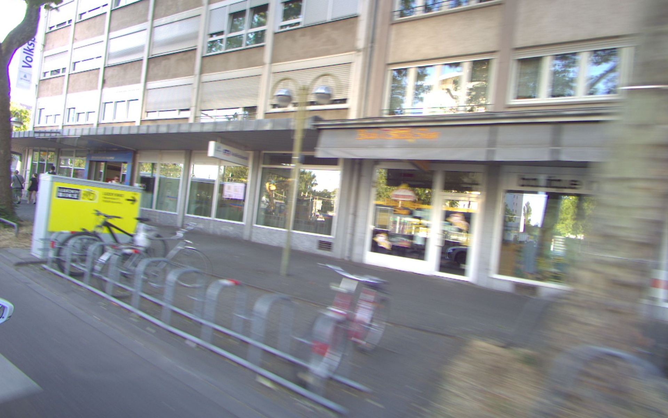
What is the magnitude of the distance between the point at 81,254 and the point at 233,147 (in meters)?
7.08

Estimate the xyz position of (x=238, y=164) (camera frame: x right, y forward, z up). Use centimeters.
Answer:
(-323, 1141, 172)

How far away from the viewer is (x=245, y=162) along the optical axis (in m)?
11.7

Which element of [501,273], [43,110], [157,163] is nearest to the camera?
[501,273]

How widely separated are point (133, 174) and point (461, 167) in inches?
561

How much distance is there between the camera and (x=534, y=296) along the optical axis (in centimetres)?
786

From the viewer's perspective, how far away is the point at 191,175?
14.0 meters

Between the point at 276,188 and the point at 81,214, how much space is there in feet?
20.8

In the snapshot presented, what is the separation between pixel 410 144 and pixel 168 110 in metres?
12.2

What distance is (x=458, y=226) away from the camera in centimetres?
879

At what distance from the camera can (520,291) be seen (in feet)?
26.3

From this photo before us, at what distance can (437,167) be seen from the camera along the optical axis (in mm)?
9093

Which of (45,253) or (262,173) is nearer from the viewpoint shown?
(45,253)

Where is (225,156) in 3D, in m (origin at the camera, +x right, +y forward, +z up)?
(-3.49, 10.87, 1.90)

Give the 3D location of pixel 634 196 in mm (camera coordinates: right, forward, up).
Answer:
(2209, 2537, 157)

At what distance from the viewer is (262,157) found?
1212 cm

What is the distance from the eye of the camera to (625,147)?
8.30 feet

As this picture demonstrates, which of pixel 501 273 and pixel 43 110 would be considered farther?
pixel 43 110

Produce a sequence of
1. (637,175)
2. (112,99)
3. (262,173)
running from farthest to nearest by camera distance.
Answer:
(112,99), (262,173), (637,175)

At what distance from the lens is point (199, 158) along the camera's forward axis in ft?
44.8

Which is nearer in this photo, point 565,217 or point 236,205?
point 565,217

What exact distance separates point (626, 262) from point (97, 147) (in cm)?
1932

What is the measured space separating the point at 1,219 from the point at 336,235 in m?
9.10
